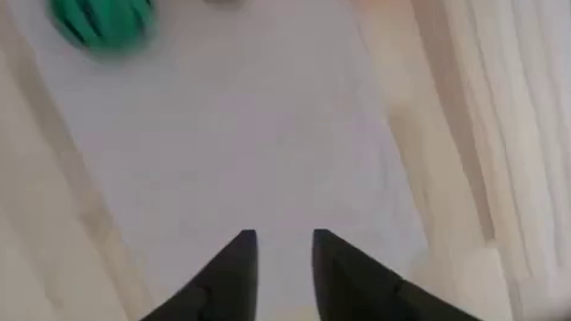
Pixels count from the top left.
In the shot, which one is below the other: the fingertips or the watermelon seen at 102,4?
the fingertips
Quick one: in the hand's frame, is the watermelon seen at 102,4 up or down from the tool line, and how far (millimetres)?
up 71
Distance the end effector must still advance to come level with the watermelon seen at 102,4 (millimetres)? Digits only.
139
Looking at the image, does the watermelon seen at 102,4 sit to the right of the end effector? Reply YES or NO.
NO
